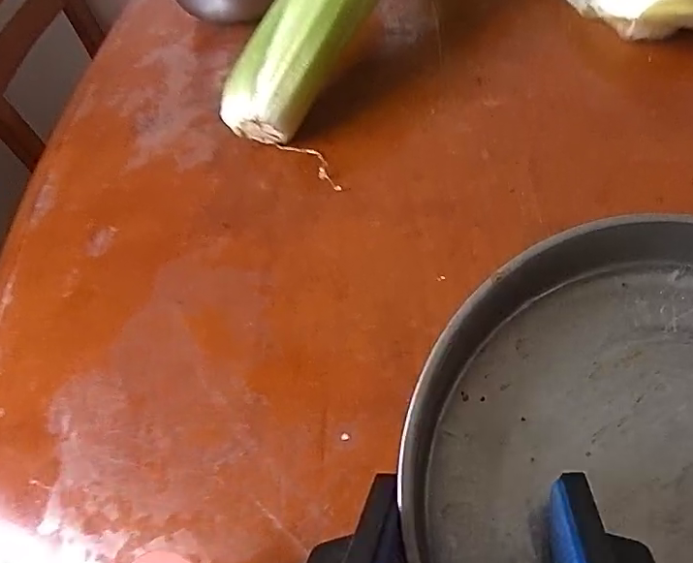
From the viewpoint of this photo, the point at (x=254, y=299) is 10.1 inches away.
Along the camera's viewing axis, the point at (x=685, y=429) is 4.9 inches out.
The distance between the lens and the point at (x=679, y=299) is 5.5 inches.
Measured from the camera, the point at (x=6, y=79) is 32.5 inches away.
